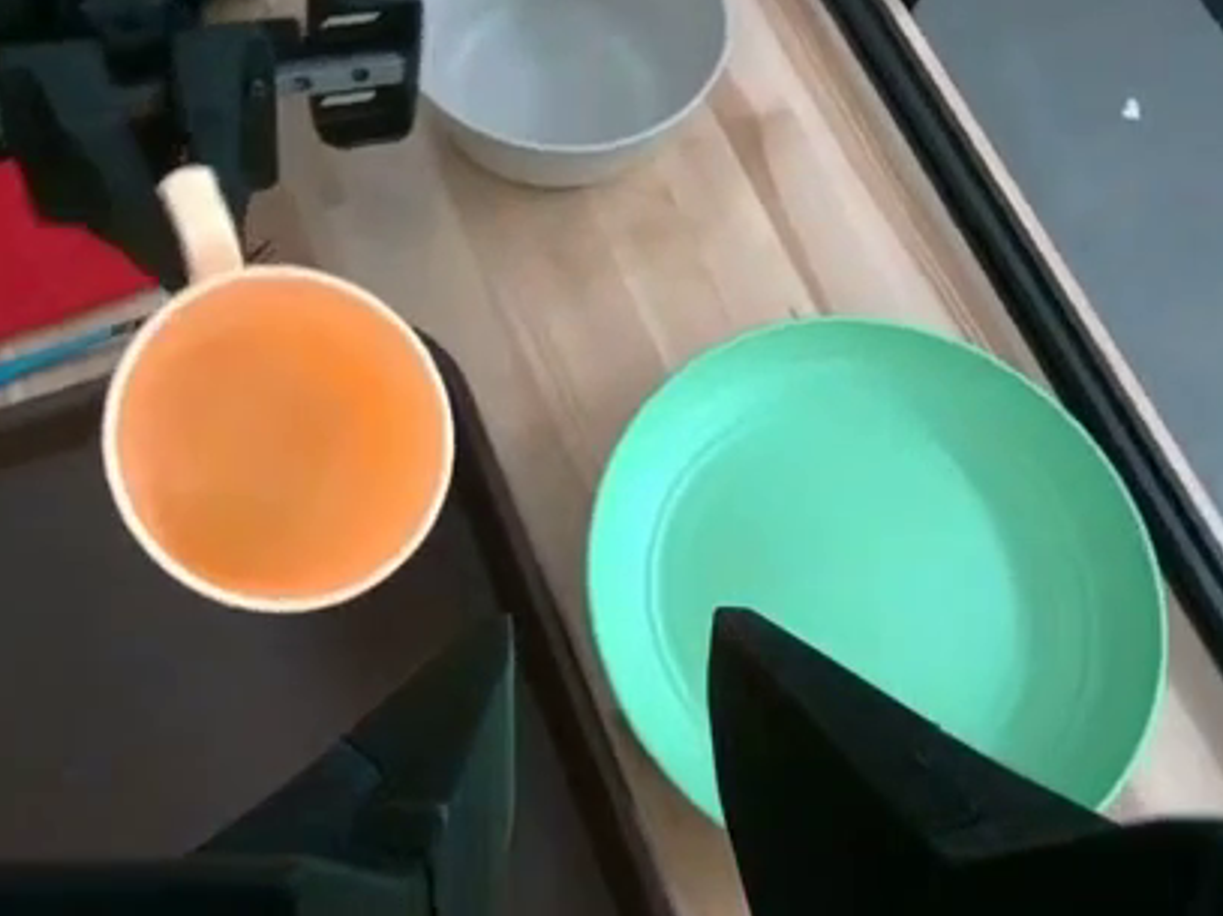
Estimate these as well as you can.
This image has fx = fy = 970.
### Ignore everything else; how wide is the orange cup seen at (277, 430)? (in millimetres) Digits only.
82

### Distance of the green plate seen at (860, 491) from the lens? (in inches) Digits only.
18.3

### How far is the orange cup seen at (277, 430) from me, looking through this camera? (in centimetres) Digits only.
25.5

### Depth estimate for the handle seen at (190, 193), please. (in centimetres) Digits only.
25.0

